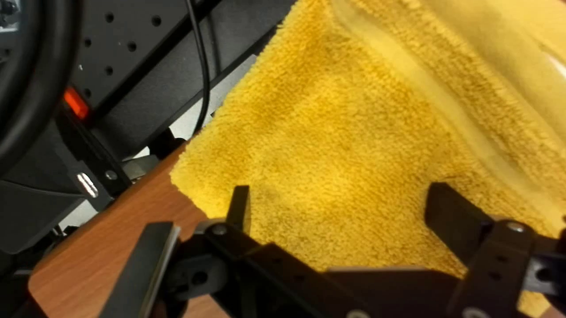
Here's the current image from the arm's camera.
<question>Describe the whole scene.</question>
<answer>A yellow cloth with a fuzzy texture is spread over a reddish-brown wooden surface with a rounded corner. Black gripper fingers reach in from the bottom of the view. On the left are dark equipment, a black cable and a small orange-red part.</answer>
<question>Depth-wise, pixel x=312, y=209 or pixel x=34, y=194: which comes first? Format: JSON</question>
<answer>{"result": "pixel x=312, y=209"}</answer>
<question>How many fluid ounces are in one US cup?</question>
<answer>8 fluid ounces</answer>
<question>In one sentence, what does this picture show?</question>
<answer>A close-up view of a fuzzy yellow cloth lying on a brown wooden surface, with black gripper fingers at the bottom and dark equipment to the left.</answer>
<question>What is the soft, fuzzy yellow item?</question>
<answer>A towel or cloth</answer>
